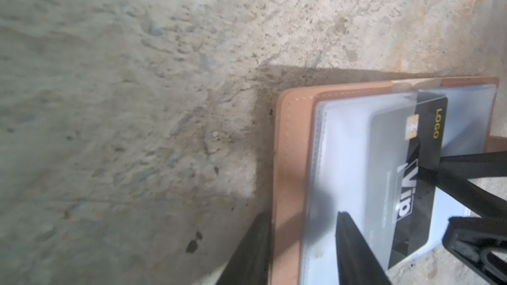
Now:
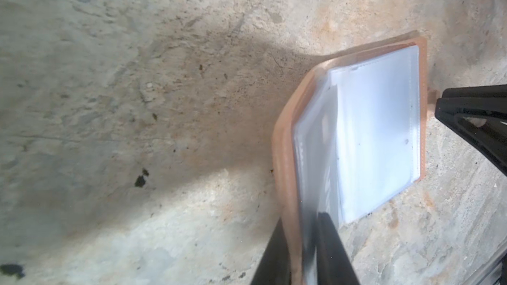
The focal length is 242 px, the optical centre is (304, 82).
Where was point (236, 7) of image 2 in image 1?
[314, 44]
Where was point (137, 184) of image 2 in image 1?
[188, 250]
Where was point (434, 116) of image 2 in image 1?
hidden
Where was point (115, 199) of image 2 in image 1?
[162, 269]
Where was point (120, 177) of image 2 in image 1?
[171, 242]
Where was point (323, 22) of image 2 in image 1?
[396, 61]
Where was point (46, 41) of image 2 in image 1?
[105, 83]
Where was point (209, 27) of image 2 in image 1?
[285, 67]
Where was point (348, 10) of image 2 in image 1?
[419, 48]
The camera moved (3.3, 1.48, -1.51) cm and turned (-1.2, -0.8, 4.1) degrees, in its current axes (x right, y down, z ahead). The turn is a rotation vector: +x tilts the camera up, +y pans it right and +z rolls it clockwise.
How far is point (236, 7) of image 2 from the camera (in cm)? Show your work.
Same point in image 1: (314, 44)
Lens distortion: small
With the camera's turn undone = (314, 44) rotated by (1.2, 0.8, -4.1) degrees = (314, 38)
Shift in x = 314 - 236 = 78 px
Pixels from centre = 314 - 304 = 10 px
Depth = (focal length · move right - pixels from centre · move ahead) / shift = (242 · 3.3 - 10 · (-1.51)) / 78 = (798.6 - (-15.1)) / 78 = 813.7 / 78 = 10.4 cm
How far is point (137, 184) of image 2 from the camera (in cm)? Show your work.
Same point in image 1: (188, 250)
Lens distortion: small, but non-square pixels can throw off triangulation
Depth ≈ 9.6 cm
